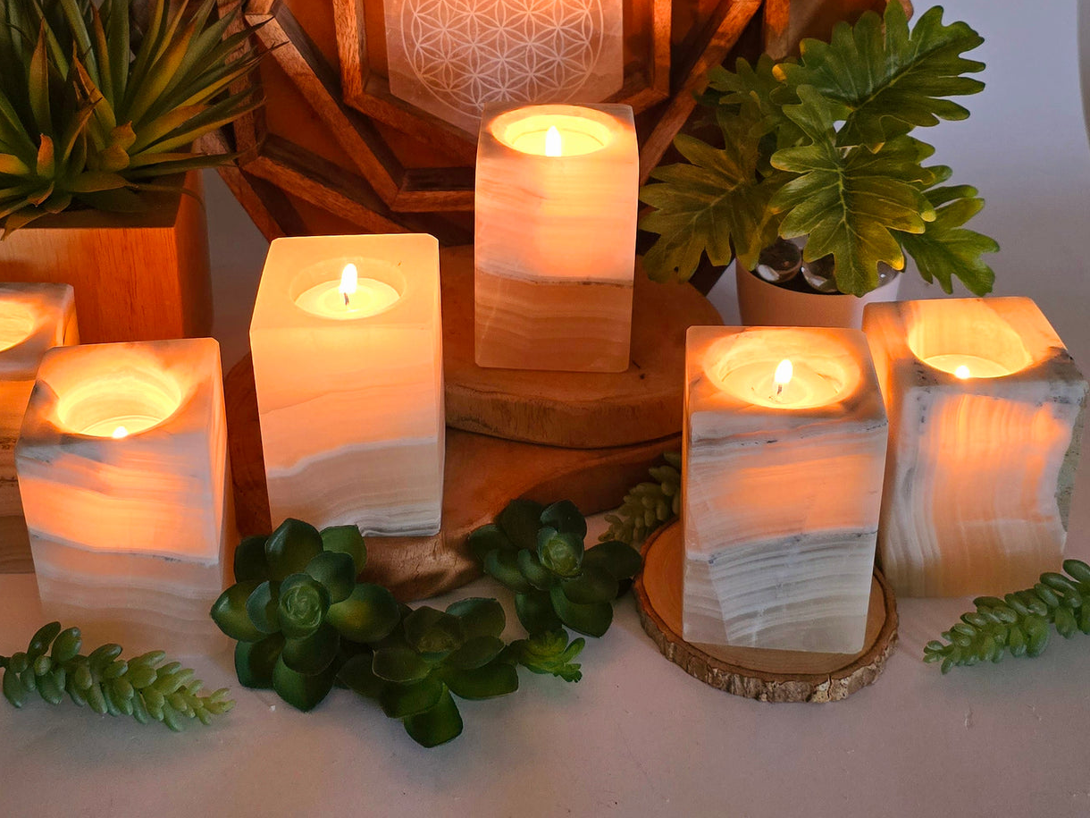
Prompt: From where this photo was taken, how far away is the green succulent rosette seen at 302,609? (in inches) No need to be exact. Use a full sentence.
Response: Looking through the camera, the green succulent rosette seen at 302,609 is about 27 in away.

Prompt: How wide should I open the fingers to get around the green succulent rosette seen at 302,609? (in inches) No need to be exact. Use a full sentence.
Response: The width across the green succulent rosette seen at 302,609 works out to 2 in.

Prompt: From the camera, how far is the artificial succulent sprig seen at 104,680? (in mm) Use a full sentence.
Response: Along the camera's viewing axis, the artificial succulent sprig seen at 104,680 is 703 mm out.

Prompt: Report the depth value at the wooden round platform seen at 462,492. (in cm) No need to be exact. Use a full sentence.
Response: The distance from the camera to the wooden round platform seen at 462,492 is 78 cm.

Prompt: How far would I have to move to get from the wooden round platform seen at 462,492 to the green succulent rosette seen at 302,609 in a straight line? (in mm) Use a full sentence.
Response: As the crow flies, the wooden round platform seen at 462,492 to the green succulent rosette seen at 302,609 is 97 mm.

